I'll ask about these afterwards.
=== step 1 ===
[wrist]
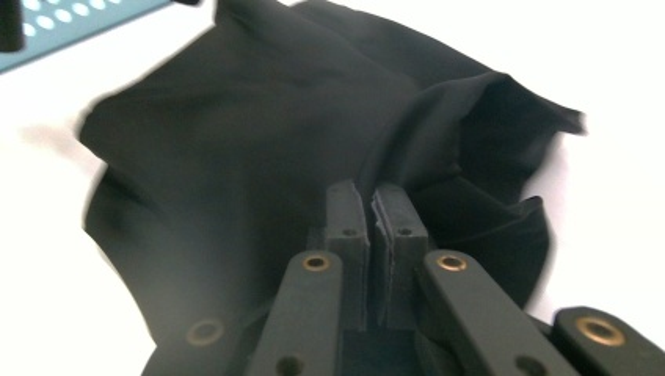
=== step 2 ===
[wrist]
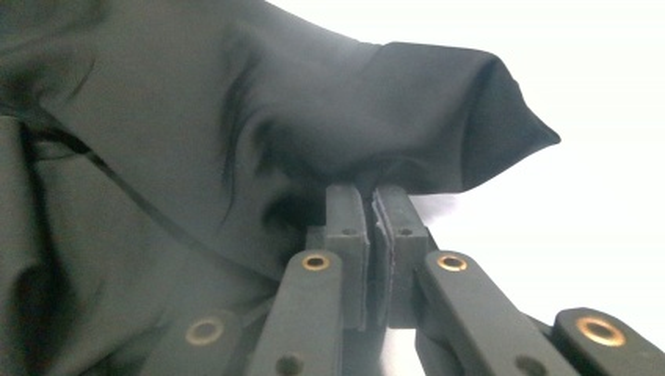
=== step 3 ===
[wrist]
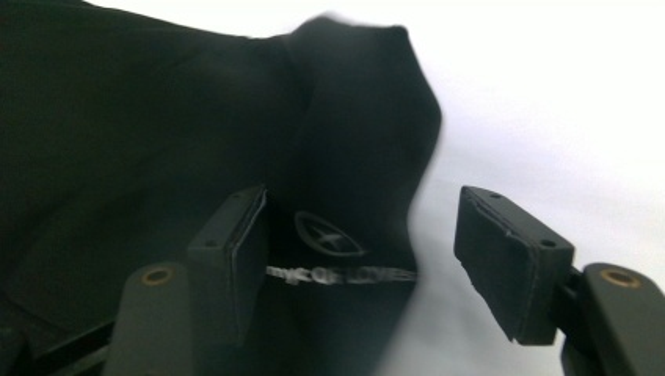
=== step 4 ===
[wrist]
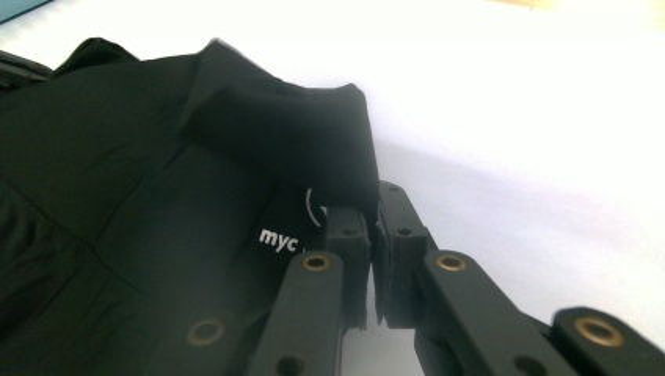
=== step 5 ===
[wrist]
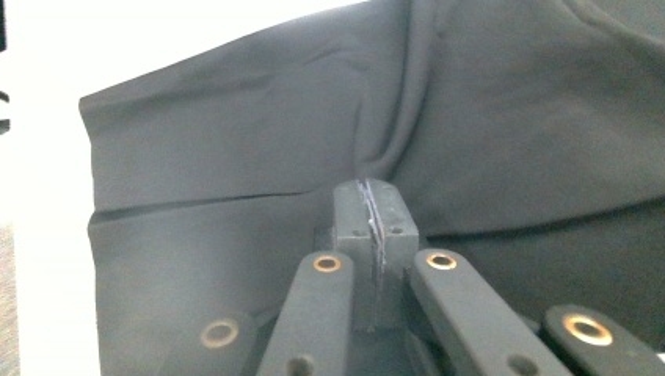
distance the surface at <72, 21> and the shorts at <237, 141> It comes to 13.8 cm.
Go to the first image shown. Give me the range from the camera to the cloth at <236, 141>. Approximately 18.5 cm.
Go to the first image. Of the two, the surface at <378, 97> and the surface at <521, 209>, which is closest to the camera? That would be the surface at <521, 209>.
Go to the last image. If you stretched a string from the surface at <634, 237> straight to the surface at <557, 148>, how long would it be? Just about 3.6 cm.
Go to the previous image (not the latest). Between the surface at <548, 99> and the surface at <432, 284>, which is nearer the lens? The surface at <432, 284>, I think.
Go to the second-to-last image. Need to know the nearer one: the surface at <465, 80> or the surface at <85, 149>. The surface at <85, 149> is the nearer one.
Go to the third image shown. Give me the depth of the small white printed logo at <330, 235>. 12.6 cm or so.
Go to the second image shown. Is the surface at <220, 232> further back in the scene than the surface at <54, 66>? no
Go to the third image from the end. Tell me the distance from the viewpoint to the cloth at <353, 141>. That's 13.9 cm.
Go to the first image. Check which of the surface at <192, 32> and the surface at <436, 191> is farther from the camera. the surface at <192, 32>
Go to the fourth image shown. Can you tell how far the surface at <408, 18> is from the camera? Its depth is about 27.0 cm.
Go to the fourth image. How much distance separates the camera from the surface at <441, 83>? It's about 21.8 cm away.
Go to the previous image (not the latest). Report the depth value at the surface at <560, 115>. 19.3 cm or so.
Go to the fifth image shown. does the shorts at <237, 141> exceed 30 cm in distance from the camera no
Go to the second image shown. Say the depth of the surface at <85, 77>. Maybe 16.1 cm.
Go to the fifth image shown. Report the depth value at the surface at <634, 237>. Around 10.0 cm.
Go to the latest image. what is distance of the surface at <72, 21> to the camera About 19.2 cm from the camera.
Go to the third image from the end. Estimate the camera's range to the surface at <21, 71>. Maybe 16.8 cm.
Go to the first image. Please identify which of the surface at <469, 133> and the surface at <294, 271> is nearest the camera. Should be the surface at <294, 271>.
